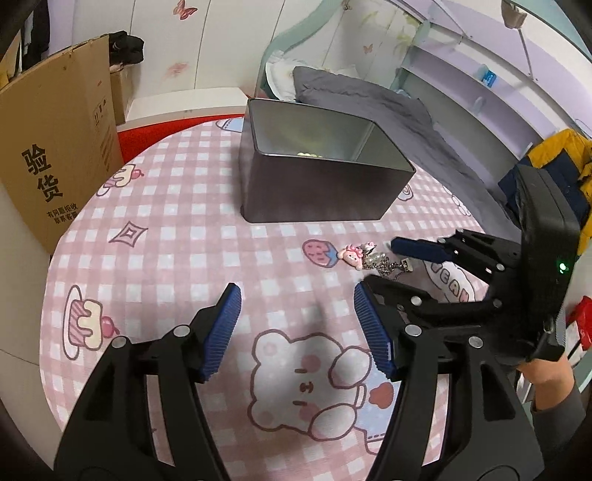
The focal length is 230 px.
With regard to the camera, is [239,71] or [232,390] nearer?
[232,390]

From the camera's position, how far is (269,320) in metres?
0.14

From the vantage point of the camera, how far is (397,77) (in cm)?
146.8

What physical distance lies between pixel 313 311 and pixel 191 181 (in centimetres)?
15.3

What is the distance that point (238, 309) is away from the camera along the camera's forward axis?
11.5cm

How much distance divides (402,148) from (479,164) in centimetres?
84.2

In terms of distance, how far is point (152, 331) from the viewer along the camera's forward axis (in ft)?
0.36

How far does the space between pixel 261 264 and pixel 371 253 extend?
0.318ft

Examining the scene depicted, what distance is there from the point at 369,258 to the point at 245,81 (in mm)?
1352

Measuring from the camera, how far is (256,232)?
0.18m

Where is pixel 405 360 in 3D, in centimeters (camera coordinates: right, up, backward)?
(3.7, -4.6, -6.3)

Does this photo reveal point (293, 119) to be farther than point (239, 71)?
No

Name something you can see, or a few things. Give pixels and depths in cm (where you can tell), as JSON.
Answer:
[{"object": "cardboard box", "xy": [56, 148]}, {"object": "tin", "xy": [318, 192], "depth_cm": 17.2}, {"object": "chain", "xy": [374, 259]}]

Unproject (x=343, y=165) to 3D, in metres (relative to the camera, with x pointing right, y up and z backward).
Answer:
(0.032, 0.044, -0.153)

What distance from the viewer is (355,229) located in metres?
0.21

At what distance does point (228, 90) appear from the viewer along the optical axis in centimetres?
107.7

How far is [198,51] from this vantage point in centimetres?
84.5

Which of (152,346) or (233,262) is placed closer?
(152,346)
